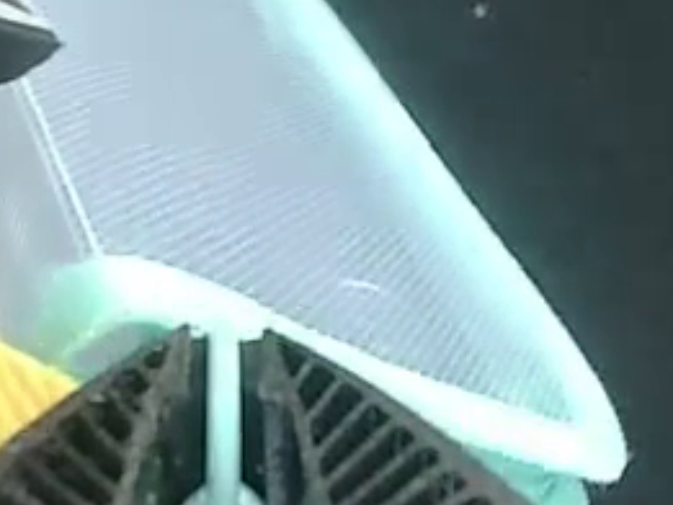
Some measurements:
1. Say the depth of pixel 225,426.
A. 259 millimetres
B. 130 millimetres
B. 130 millimetres
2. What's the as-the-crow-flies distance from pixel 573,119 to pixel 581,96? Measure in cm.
0.9 centimetres
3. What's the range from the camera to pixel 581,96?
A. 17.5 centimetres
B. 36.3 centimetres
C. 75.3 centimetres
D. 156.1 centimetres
B. 36.3 centimetres
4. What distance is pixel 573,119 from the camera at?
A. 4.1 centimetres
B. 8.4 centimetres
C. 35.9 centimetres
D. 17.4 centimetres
C. 35.9 centimetres
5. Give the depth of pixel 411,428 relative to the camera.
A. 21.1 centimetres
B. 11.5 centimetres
B. 11.5 centimetres
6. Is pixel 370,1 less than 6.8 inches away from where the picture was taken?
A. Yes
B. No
B. No
